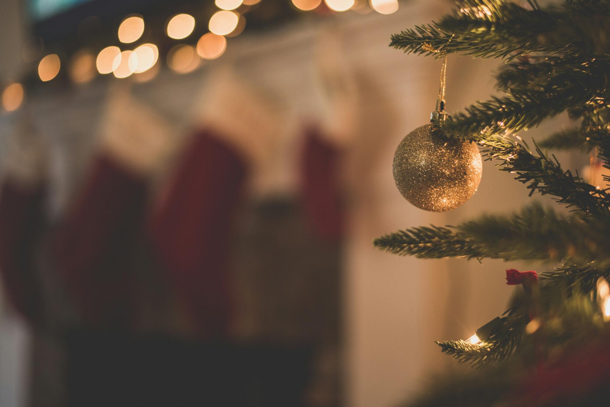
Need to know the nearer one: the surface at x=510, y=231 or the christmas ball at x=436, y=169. Looking at the surface at x=510, y=231 and the christmas ball at x=436, y=169, the camera sits closer to the surface at x=510, y=231.
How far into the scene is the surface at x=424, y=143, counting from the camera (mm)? The camera is separated from the surface at x=424, y=143 by 393mm.
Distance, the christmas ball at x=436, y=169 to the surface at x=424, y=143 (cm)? The 3D distance between the christmas ball at x=436, y=169 and the surface at x=424, y=143 comes to 2.0cm.
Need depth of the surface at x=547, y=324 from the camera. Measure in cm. The estimated depth of the surface at x=547, y=324 from the camera is 30.6cm.
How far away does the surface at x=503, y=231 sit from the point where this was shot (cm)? Seen from the camera, the surface at x=503, y=231 lies at a depth of 29.7cm.
